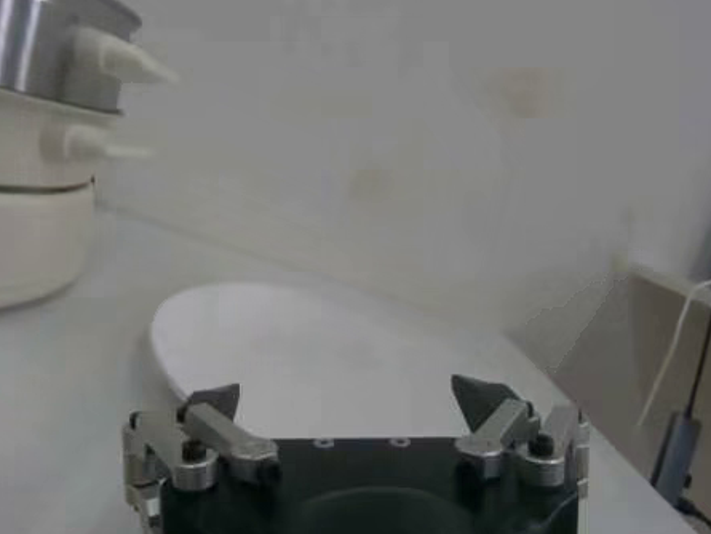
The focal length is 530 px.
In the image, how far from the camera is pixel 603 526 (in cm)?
35.7

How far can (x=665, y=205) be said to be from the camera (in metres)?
0.77

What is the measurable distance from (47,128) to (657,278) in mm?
744

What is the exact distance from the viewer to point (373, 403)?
405 mm

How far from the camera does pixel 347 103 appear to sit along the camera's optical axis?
69.4 cm

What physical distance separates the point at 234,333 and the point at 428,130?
0.42m

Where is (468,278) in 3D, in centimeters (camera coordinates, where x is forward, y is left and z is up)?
(76.9, -16.2, -1.7)

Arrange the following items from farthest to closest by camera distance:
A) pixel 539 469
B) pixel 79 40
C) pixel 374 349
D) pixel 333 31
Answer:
1. pixel 333 31
2. pixel 374 349
3. pixel 79 40
4. pixel 539 469

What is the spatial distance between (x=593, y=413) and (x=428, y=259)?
14.46 inches

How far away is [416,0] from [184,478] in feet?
2.23

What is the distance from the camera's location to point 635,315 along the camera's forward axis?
2.646ft

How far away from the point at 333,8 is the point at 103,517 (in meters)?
0.63

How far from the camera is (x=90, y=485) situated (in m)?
0.24

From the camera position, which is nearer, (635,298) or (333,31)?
(333,31)

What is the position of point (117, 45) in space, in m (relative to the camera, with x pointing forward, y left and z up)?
(0.326, 0.152, 0.141)

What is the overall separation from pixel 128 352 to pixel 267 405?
0.11 m

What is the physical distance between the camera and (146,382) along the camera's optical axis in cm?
33.6

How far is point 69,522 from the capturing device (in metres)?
0.21

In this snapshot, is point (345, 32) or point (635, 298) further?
point (635, 298)

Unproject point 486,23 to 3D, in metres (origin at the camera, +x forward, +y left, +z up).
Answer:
(0.690, -0.168, 0.315)

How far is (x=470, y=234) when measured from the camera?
2.472 ft

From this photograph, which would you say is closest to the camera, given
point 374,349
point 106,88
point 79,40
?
point 79,40

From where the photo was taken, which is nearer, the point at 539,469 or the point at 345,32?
the point at 539,469
